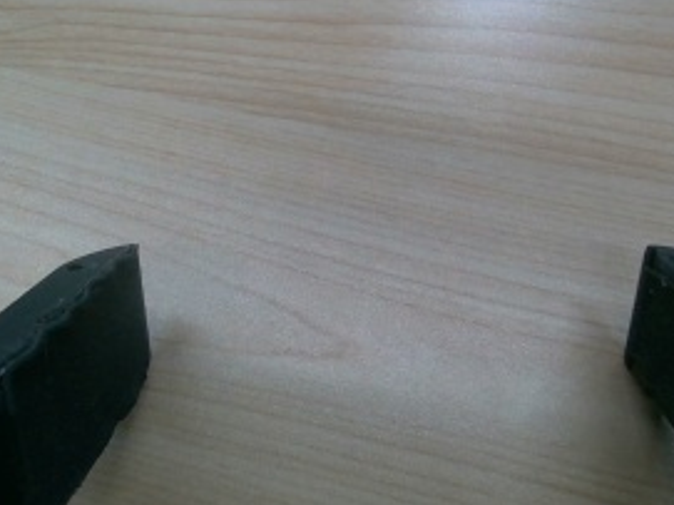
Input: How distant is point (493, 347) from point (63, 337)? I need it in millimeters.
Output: ~72 millimeters
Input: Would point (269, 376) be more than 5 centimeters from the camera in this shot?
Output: yes
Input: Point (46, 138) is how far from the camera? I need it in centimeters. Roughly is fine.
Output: Point (46, 138) sits about 12 centimeters away.
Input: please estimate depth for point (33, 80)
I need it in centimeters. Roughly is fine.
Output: Close to 13 centimeters.
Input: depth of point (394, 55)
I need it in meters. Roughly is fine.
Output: 0.13 meters.
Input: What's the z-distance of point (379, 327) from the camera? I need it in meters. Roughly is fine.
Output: 0.10 meters or so.
